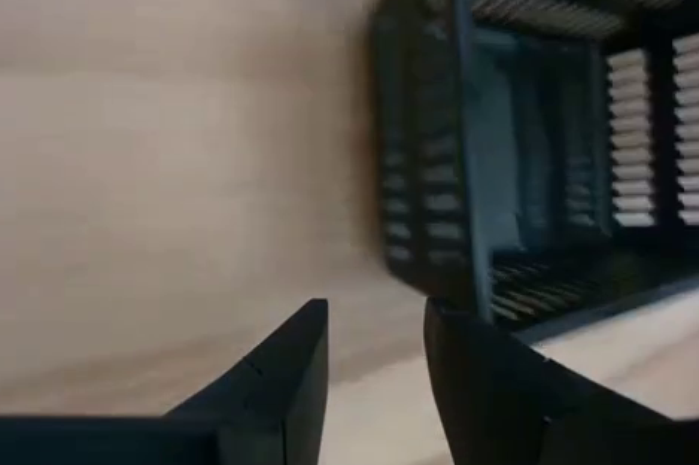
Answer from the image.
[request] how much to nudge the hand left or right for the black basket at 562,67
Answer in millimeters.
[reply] 89 to the right
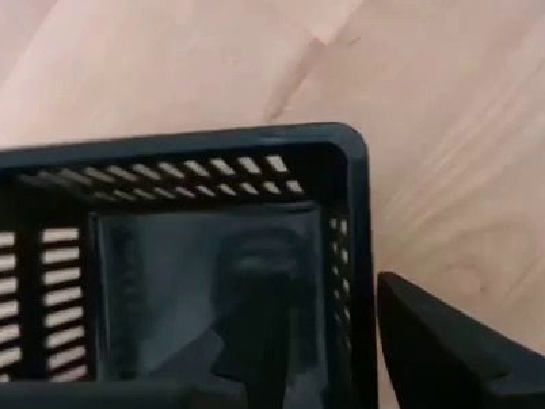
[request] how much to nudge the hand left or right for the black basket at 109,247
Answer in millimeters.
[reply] 77 to the left
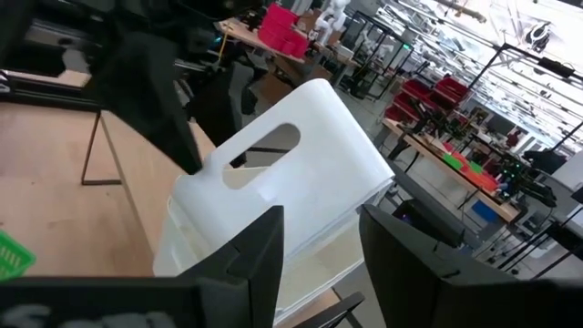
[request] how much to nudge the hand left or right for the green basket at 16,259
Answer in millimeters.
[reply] 312 to the left
